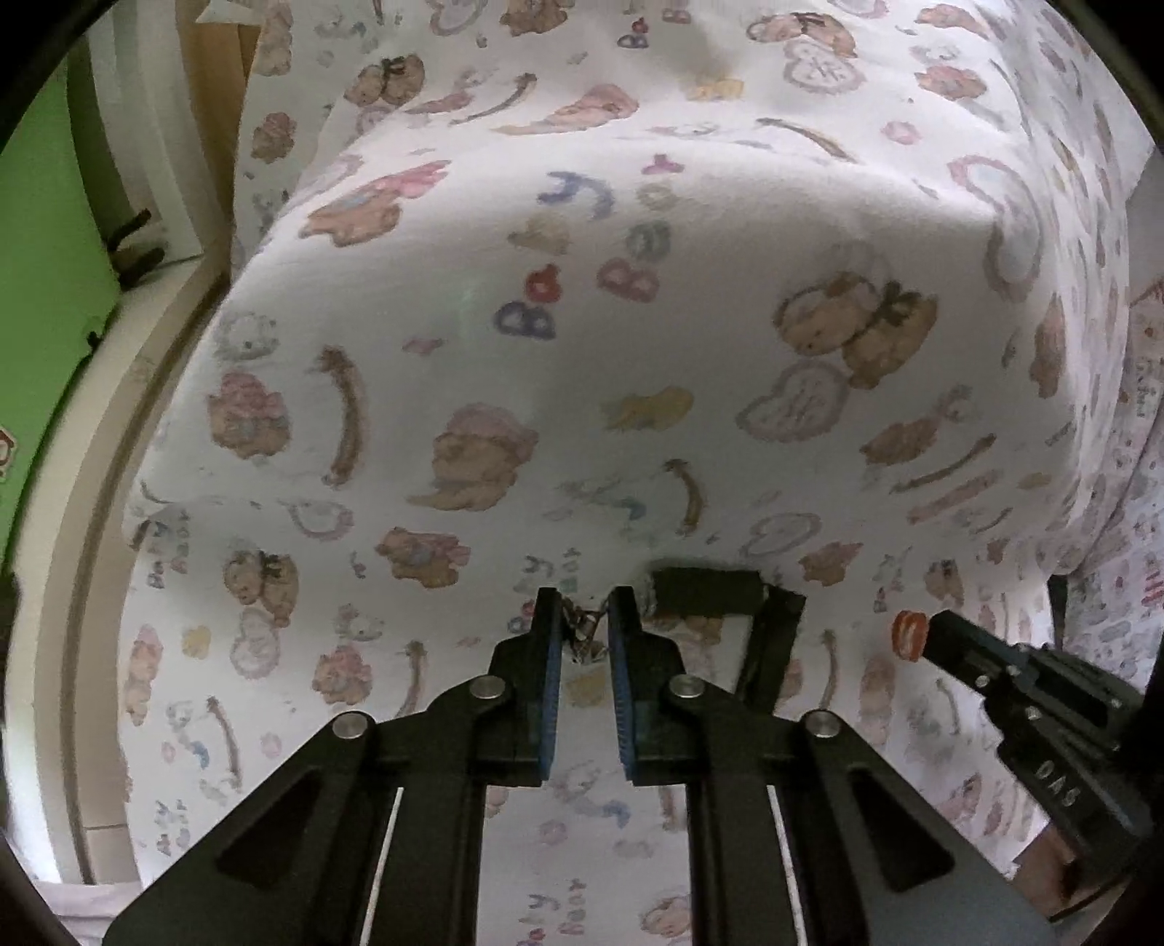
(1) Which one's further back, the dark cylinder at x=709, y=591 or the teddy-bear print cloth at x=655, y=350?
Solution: the dark cylinder
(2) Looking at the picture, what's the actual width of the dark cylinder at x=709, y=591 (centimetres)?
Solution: around 1.9 cm
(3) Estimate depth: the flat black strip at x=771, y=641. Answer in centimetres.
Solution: around 15.8 cm
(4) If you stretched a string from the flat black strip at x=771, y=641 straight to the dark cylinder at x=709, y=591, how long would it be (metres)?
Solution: around 0.035 m
